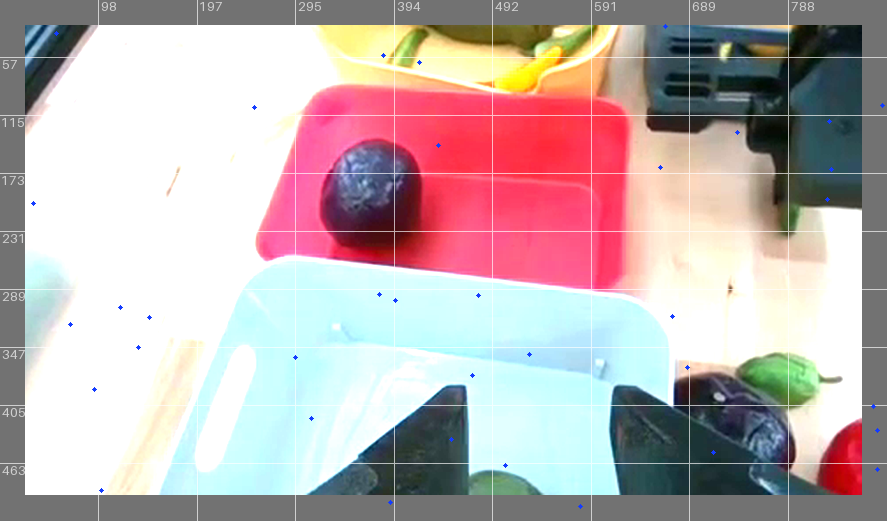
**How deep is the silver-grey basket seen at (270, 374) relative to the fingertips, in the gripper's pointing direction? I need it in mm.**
162

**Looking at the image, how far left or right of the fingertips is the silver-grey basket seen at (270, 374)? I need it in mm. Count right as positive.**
-119

